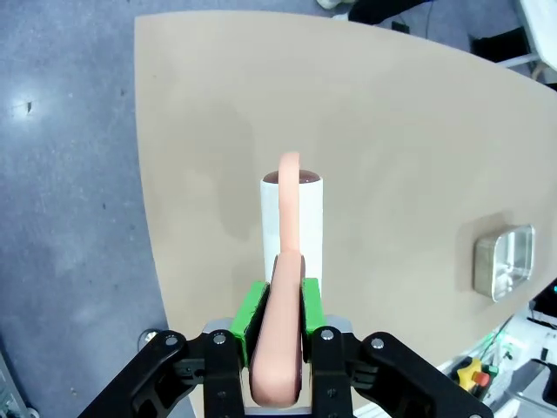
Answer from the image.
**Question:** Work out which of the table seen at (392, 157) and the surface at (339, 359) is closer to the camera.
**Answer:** the surface at (339, 359)

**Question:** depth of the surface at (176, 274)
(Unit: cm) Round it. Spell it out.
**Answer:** thirty-three centimetres

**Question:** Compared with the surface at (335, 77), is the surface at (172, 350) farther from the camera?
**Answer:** no

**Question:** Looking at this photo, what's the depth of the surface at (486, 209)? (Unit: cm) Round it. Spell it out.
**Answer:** fifty-two centimetres

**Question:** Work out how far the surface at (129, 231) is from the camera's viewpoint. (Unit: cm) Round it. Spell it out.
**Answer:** one hundred four centimetres

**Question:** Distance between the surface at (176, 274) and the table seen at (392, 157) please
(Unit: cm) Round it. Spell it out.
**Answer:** thirty-two centimetres

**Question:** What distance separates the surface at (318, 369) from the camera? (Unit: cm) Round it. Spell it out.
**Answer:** nine centimetres

